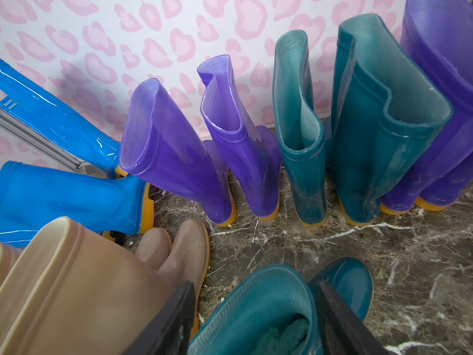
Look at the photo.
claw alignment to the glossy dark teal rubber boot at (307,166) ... 4.9 cm to the right and 1.5 cm up
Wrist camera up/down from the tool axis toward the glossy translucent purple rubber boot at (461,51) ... Up
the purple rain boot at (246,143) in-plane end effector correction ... 0.9 cm to the left and 2.4 cm up
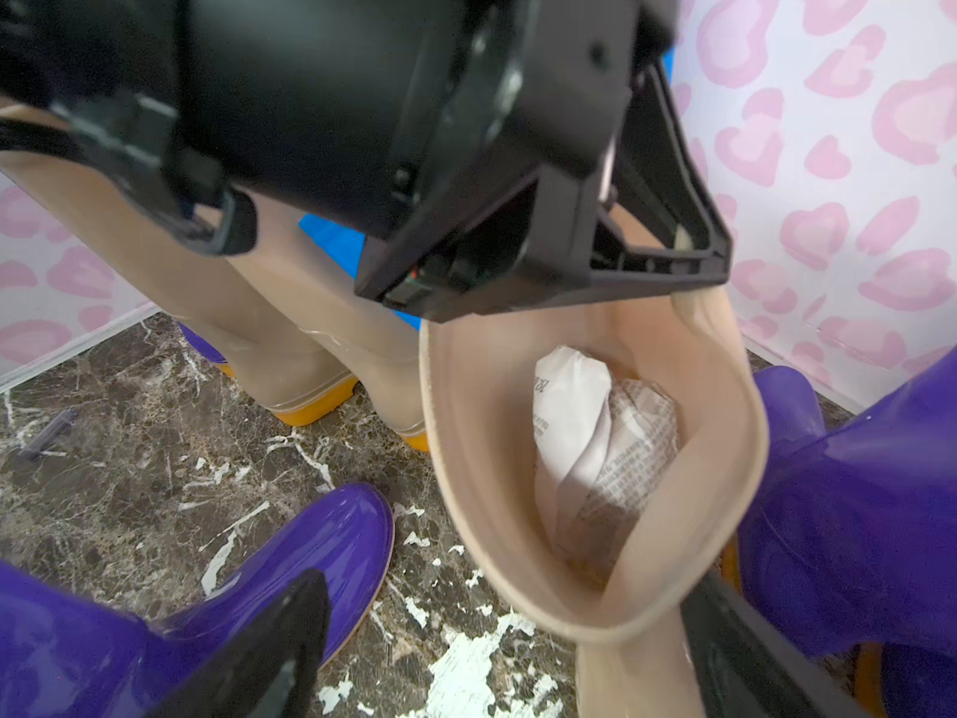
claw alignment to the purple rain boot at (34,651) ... 13.9 cm to the left and 3.7 cm down
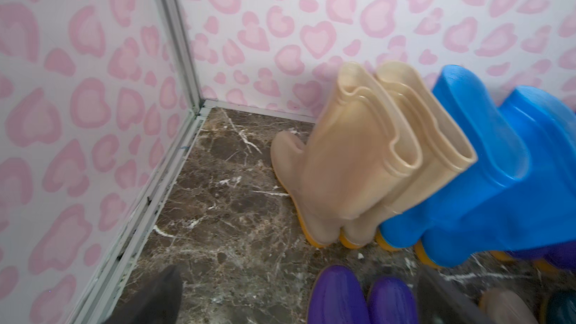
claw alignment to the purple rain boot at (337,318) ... 5.7 cm to the right and 25.7 cm down
